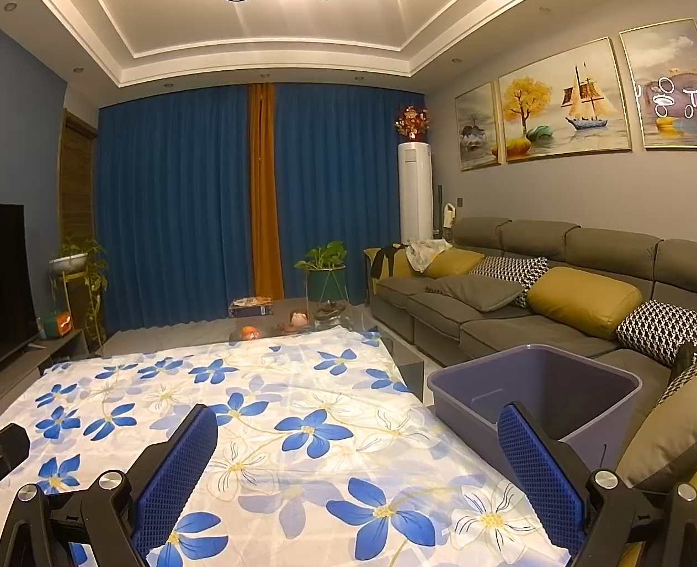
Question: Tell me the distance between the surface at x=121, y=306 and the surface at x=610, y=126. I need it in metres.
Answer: 4.46 meters

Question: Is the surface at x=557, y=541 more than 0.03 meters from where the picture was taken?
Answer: Yep

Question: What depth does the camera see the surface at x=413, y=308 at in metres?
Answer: 2.26 meters

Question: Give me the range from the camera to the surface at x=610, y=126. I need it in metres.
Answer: 1.48 meters

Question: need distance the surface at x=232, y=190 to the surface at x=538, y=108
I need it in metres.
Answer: 2.87 meters

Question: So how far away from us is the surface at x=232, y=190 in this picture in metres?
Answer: 3.23 meters

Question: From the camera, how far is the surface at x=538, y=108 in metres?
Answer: 2.06 meters

